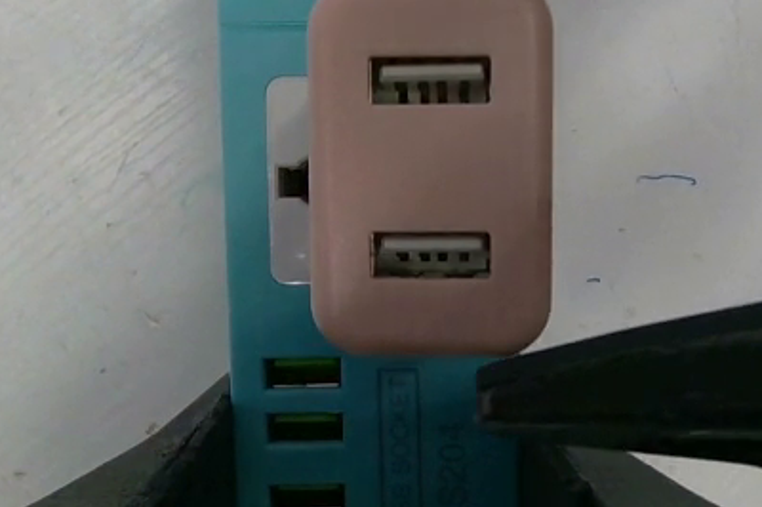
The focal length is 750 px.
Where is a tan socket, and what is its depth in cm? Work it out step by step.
Location: (429, 69)
Edge pixels: (311, 164), (551, 164)
Span in the image = 551 - 311 = 240 px
Actual span ~ 2.5 cm
Distance from the camera = focal length * actual span / span in the image = 750 * 2.5 / 240 = 7.8 cm
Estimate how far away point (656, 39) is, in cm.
25.0
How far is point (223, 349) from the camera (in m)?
0.20
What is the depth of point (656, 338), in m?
0.06
